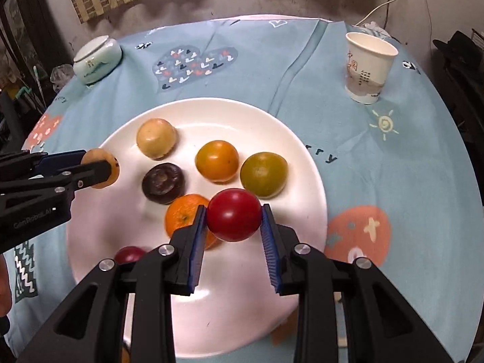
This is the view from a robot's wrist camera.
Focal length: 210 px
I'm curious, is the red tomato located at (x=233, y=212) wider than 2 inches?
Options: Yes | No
No
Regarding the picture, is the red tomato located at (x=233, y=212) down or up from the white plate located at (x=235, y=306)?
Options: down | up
up
